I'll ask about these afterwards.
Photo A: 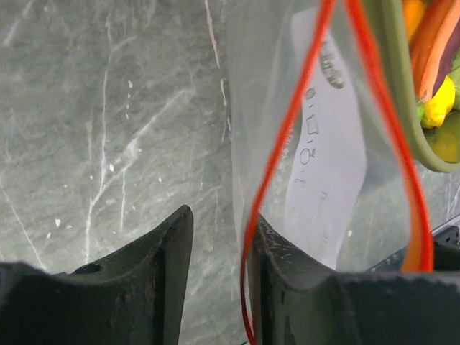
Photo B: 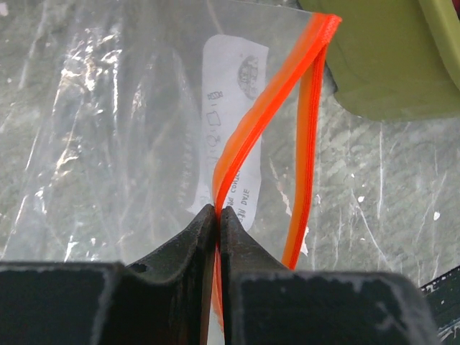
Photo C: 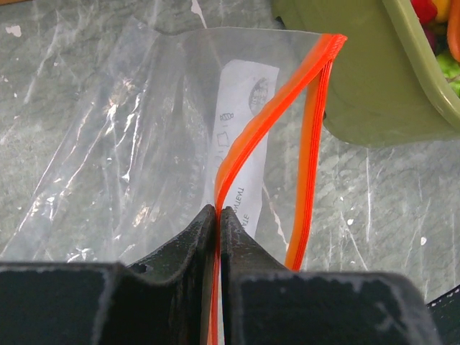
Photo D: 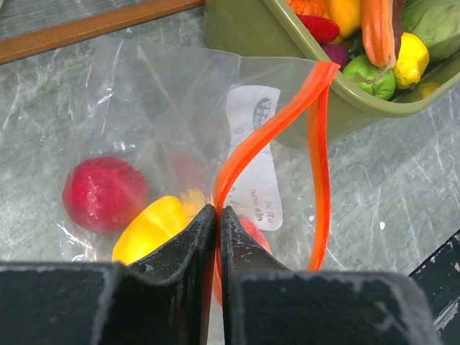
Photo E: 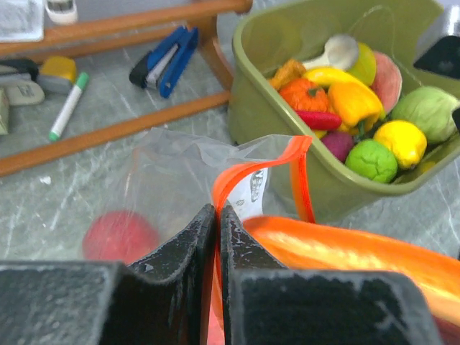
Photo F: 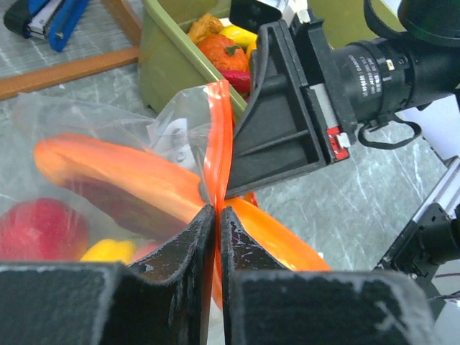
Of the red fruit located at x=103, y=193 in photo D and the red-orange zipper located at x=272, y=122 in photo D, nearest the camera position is the red-orange zipper.
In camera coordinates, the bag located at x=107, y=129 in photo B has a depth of 29.3 centimeters.
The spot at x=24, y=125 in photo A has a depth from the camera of 26.0 centimeters.
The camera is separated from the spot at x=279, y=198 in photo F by 45.8 centimeters.
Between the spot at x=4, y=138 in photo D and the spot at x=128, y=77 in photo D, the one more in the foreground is the spot at x=4, y=138 in photo D.
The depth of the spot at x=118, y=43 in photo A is 29.3 centimeters.
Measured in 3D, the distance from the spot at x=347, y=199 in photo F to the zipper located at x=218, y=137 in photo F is 40.4 centimeters.
